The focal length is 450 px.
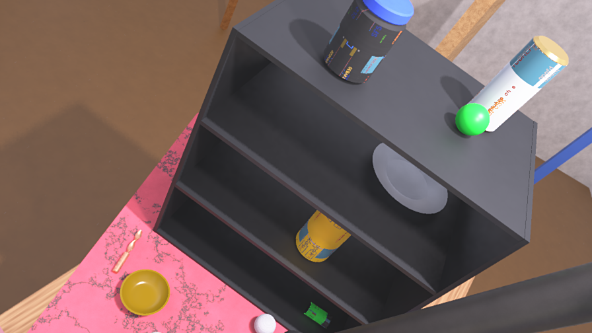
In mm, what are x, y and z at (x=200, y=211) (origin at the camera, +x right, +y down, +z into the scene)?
(-198, 94, 929)

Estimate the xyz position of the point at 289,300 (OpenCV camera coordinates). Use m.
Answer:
(-0.014, 0.266, 0.892)

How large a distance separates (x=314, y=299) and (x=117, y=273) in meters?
0.383

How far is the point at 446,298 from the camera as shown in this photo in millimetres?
1085

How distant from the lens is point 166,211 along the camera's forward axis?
82.6 cm

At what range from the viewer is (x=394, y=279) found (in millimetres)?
826

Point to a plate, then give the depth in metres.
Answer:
[407,182], 0.748 metres

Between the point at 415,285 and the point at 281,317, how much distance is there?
0.280 meters

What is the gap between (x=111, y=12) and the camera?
2.427 meters

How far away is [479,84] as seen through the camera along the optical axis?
0.721 meters

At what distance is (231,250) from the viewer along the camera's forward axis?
904 mm

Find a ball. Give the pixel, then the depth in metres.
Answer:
[472,119], 0.576 metres

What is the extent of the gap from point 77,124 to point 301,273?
153.6 centimetres

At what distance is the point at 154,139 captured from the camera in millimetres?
2036

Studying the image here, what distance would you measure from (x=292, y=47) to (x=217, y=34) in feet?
7.558

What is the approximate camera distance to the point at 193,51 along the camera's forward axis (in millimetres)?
2523

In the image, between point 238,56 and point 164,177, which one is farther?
point 164,177

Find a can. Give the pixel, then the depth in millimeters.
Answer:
(521,79), 568 millimeters

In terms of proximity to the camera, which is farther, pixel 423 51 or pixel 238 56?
pixel 423 51

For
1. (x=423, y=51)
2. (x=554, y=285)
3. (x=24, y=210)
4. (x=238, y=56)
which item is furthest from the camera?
(x=24, y=210)
